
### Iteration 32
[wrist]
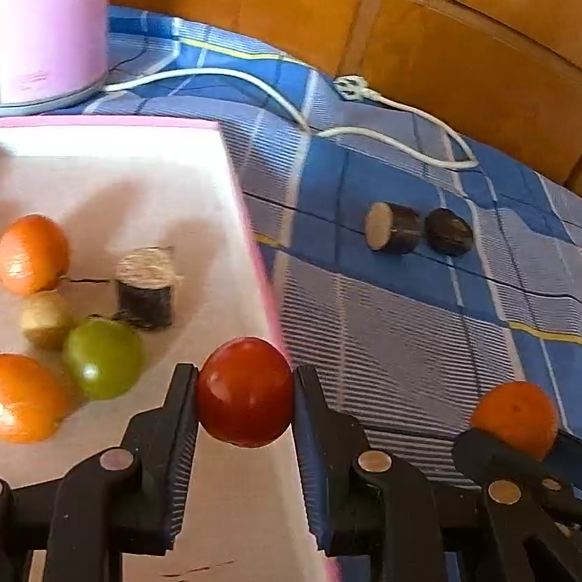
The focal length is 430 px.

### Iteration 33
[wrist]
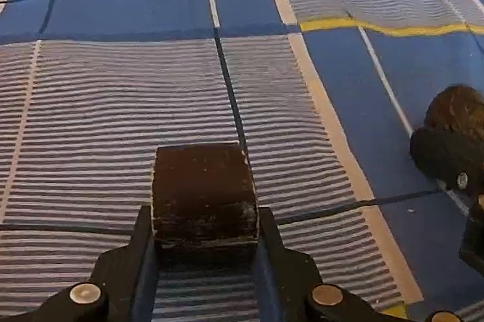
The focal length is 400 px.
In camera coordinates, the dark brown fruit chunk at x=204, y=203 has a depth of 0.100 m.
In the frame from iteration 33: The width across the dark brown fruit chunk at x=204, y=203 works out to 0.027 m.
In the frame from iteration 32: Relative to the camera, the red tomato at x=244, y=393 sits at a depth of 0.104 m.
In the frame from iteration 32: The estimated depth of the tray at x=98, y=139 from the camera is 0.279 m.
